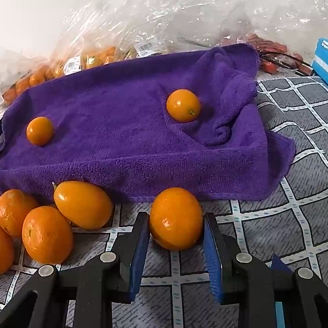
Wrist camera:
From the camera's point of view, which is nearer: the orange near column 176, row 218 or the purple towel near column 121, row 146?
orange
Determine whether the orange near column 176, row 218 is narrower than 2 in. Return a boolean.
True
